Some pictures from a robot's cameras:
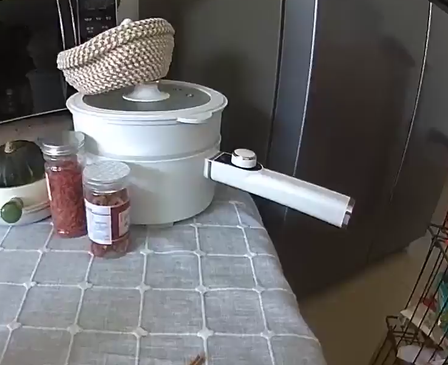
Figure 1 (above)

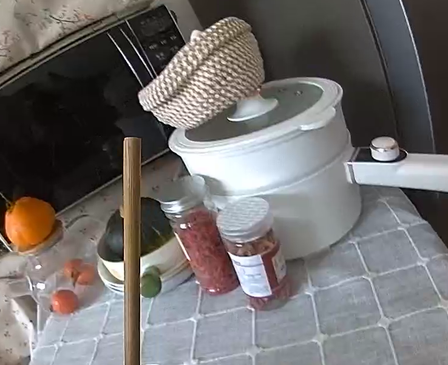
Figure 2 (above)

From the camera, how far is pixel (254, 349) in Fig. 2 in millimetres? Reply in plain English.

Estimated at 365 millimeters.

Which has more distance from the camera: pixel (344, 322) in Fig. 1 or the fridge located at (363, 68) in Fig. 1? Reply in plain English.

Pixel (344, 322) in Fig. 1 is the farther one.

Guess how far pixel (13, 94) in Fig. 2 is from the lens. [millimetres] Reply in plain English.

Looks like 513 millimeters.

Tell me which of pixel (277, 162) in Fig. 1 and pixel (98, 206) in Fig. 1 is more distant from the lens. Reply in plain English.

It's pixel (277, 162) in Fig. 1.

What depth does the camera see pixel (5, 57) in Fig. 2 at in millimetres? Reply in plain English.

Depth: 477 millimeters.

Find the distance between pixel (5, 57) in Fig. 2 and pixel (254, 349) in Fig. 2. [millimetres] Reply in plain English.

Roughly 526 millimeters in a straight line.

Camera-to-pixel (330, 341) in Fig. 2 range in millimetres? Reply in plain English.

343 millimeters, roughly.

